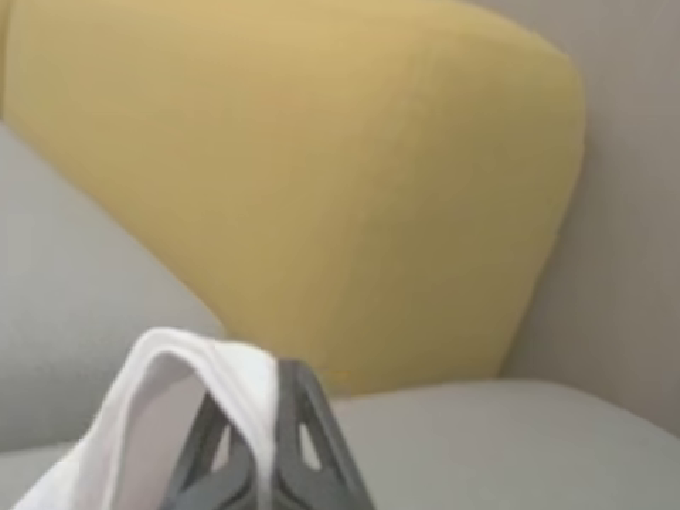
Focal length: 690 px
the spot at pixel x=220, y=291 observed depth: 77.1 centimetres
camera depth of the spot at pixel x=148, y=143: 91.6 centimetres
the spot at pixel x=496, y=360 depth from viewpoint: 83.3 centimetres
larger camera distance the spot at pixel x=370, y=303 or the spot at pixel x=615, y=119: the spot at pixel x=615, y=119
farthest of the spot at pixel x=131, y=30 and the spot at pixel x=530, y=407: the spot at pixel x=131, y=30
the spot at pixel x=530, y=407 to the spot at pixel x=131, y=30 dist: 73.3 centimetres
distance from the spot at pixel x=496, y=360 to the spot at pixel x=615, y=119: 29.3 centimetres
